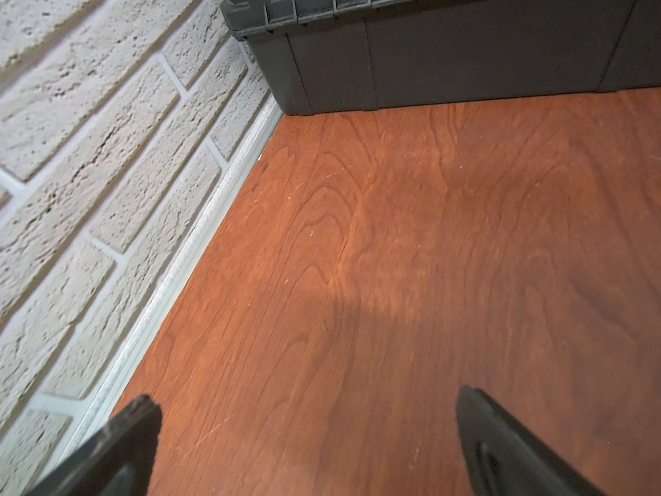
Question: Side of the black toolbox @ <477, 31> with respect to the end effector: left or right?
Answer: right

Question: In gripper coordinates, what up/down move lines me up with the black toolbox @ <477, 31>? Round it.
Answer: 10cm up

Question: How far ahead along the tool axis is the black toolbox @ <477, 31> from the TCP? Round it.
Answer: 20cm

